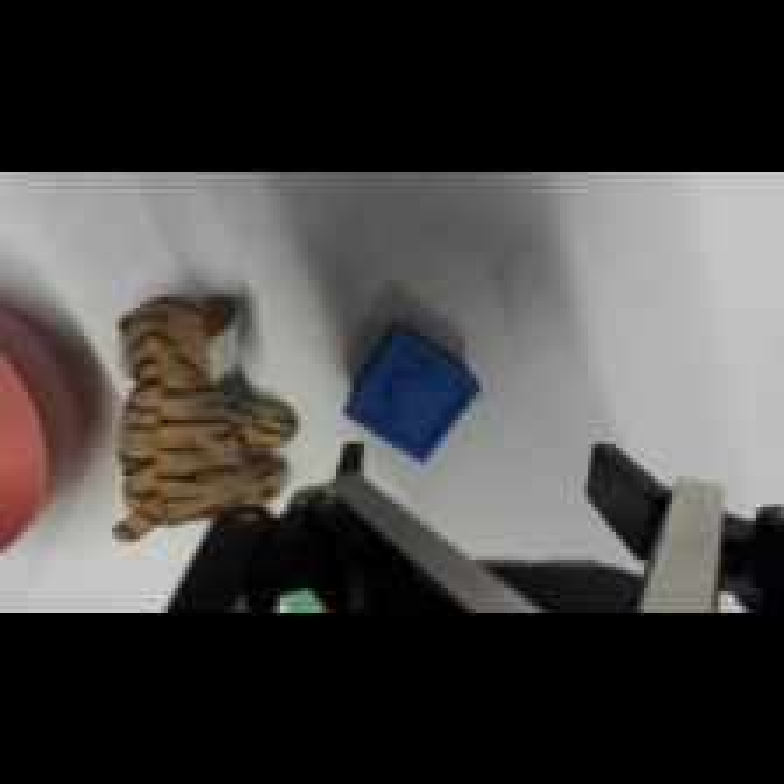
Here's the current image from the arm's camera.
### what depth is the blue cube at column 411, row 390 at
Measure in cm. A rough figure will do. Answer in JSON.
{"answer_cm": 23}

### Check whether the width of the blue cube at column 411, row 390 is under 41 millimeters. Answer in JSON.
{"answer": false}

